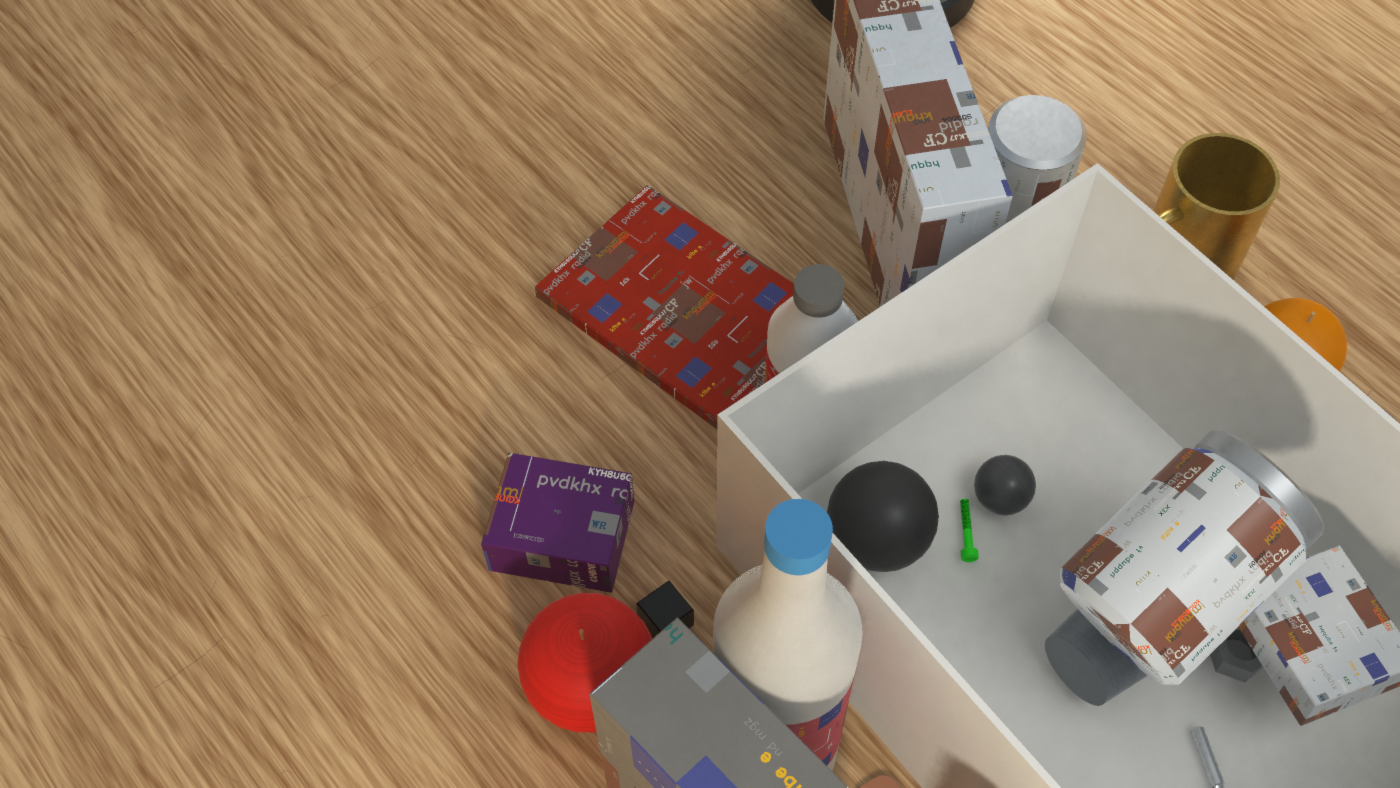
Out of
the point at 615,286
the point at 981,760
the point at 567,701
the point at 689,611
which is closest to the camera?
the point at 981,760

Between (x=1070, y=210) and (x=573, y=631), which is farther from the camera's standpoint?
(x=1070, y=210)

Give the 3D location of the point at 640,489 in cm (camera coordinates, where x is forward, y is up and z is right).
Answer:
(103.2, -6.4, -4.0)

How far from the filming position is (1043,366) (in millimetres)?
1077

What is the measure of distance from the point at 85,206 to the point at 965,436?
67.8 cm

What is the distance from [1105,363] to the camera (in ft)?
3.494

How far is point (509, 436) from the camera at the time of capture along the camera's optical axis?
105.3cm

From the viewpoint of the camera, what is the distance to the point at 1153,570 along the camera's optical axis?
0.824 meters

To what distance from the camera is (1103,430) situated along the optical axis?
105.0cm

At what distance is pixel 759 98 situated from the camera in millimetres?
1212

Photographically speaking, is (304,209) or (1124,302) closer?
(1124,302)

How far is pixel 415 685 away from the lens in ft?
3.151

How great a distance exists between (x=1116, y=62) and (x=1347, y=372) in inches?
12.52

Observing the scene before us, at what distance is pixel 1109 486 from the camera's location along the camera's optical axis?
102.7 cm

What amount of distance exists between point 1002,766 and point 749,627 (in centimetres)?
16.1

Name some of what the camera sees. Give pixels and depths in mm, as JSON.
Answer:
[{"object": "ball", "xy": [884, 515], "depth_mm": 942}]

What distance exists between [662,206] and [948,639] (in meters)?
0.387

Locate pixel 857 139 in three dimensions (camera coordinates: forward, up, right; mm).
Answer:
(1091, 181, 112)
